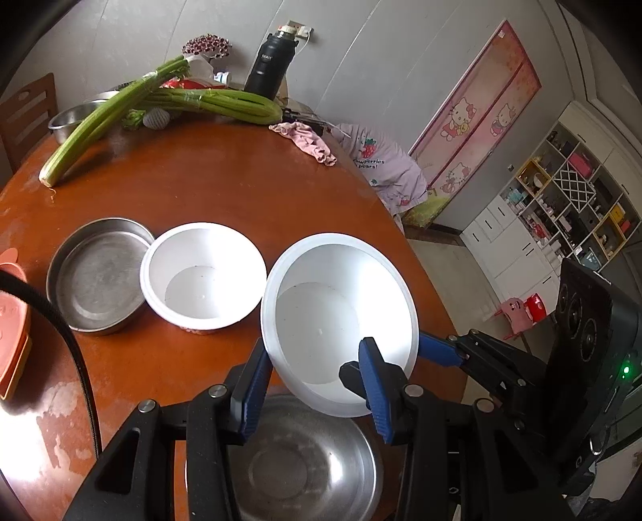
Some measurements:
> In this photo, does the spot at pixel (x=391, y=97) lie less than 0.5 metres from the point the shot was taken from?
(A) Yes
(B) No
(B) No
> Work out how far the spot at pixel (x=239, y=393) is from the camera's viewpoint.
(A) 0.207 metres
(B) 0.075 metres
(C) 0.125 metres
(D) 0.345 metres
(B) 0.075 metres
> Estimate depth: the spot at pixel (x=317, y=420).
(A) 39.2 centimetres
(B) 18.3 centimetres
(B) 18.3 centimetres
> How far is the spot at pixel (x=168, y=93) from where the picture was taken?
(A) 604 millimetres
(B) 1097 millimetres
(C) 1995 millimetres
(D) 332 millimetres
(D) 332 millimetres
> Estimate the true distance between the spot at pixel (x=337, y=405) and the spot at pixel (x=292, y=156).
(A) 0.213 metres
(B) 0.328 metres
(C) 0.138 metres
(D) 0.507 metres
(D) 0.507 metres
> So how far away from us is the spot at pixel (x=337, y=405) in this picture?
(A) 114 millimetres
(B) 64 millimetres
(A) 114 millimetres
